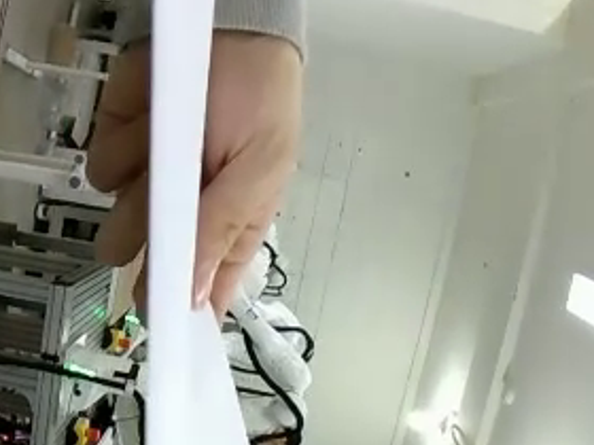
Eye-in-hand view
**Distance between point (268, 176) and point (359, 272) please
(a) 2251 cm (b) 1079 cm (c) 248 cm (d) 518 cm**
d

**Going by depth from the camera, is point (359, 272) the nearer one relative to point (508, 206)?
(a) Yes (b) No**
b

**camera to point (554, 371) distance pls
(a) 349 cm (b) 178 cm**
a

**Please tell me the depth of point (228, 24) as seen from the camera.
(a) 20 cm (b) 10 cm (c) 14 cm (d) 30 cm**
d

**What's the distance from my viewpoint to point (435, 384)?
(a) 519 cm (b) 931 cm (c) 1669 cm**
a

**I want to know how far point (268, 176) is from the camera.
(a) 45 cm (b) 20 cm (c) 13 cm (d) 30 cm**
d

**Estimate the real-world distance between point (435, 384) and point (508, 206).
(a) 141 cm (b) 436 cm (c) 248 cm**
a

